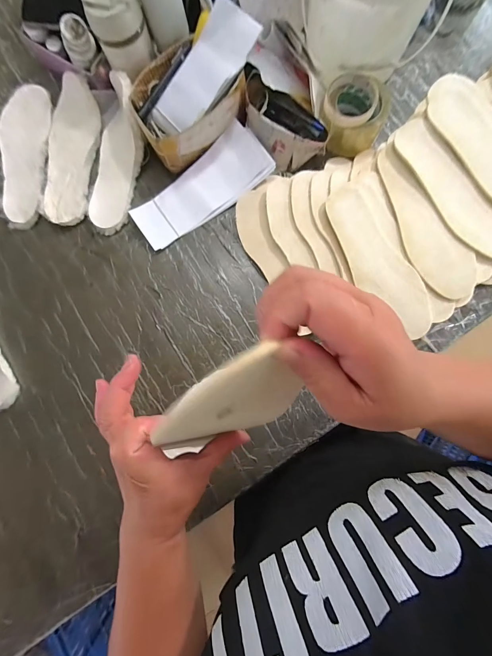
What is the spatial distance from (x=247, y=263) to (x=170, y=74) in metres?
0.336

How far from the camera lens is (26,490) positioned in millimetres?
493

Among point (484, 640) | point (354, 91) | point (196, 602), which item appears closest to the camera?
point (484, 640)

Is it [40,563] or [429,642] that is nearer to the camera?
[429,642]

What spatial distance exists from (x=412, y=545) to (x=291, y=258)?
15.94 inches

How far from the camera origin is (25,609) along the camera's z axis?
0.458 m

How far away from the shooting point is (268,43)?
497 millimetres

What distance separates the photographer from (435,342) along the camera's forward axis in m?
0.489

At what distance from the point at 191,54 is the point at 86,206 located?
1.028 ft

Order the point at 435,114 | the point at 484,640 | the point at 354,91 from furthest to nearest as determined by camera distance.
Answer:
the point at 354,91 → the point at 435,114 → the point at 484,640

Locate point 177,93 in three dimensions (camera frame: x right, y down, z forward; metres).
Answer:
(-0.115, -0.395, 0.485)

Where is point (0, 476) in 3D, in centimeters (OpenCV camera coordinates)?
(-42.3, 25.6, 49.6)

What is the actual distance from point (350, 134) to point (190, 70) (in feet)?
0.947

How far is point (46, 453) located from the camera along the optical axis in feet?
1.645

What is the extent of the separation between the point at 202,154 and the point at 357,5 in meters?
0.302

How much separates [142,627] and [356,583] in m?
0.192

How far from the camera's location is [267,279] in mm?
514

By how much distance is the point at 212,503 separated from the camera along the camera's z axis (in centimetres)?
47.3

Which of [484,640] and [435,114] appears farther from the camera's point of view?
[435,114]

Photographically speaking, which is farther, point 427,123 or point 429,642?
point 427,123

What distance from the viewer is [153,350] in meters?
0.518

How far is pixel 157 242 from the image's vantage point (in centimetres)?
53.2

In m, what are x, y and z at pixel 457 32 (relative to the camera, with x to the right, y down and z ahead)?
(0.410, -0.572, 0.559)
